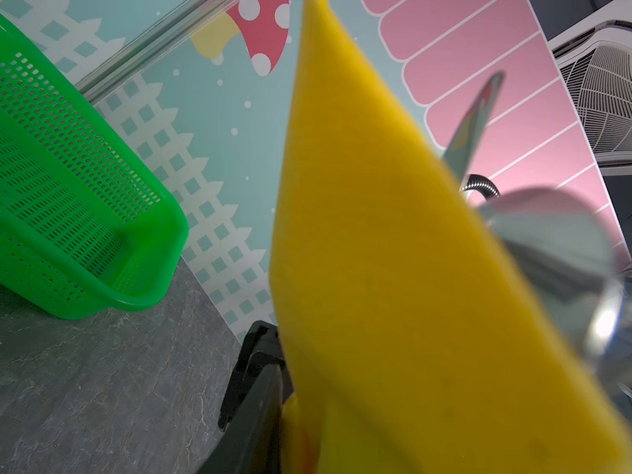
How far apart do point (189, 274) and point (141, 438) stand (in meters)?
0.308

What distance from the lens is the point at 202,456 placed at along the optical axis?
396mm

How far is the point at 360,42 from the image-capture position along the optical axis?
0.576 meters

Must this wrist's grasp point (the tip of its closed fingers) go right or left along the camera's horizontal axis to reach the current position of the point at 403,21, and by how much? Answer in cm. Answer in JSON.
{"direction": "right", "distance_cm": 19.2}

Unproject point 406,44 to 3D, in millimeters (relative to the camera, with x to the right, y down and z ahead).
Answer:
(201, -402, 574)

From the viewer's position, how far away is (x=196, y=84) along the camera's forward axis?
1.938ft

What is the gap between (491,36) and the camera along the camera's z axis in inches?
22.36

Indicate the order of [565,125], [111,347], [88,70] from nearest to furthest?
1. [111,347]
2. [88,70]
3. [565,125]

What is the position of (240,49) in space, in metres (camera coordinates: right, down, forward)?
(-0.168, -0.392, 0.580)

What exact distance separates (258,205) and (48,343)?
412 mm

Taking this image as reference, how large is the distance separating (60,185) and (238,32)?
446 mm

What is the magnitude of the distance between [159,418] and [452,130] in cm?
73.6

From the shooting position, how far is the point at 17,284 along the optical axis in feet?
0.907

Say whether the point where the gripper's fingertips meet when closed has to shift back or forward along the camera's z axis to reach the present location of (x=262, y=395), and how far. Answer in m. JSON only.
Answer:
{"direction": "back", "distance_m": 0.019}

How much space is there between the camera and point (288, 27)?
57.4 centimetres

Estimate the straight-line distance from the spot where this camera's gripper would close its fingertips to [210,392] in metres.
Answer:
0.468

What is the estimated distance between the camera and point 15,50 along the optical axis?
1.143 feet

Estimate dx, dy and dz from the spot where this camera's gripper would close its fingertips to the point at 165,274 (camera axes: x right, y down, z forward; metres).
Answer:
(-0.211, 0.000, 0.278)

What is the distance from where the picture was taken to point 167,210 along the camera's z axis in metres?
0.484

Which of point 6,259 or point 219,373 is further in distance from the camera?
point 219,373

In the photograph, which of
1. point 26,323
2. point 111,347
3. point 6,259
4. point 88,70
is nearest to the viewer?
point 6,259

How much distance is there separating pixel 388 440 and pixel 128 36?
74.9cm

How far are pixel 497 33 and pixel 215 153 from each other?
678mm

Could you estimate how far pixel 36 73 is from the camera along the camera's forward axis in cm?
36.5

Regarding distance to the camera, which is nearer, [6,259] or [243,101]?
[6,259]

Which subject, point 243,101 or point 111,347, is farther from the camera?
point 243,101

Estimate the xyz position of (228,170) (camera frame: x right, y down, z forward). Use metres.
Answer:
(-0.204, -0.147, 0.619)
